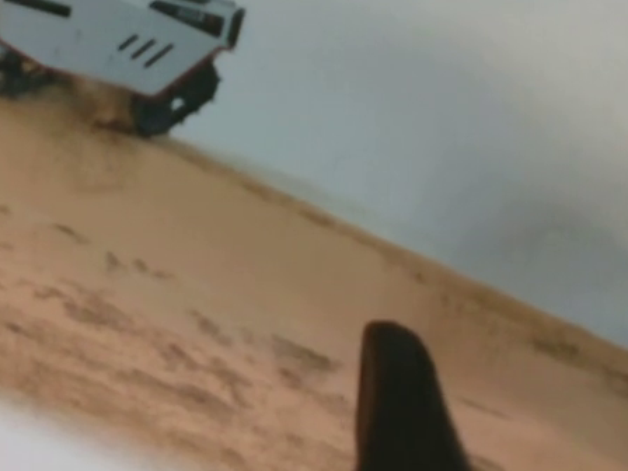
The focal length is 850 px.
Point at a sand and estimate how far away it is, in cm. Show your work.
Location: (118, 283)
Endpoints: (109, 432), (219, 165)
Size in the image = √((219 - 109)² + (432 - 165)²) = 289 px
Actual size ≈ 5.1 cm
Distance = focal length × actual size / size in the image = 850 × 5.1 / 289 = 15.0 cm
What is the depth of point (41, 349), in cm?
15.2
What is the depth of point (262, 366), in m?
0.142
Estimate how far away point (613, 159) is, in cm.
12.8
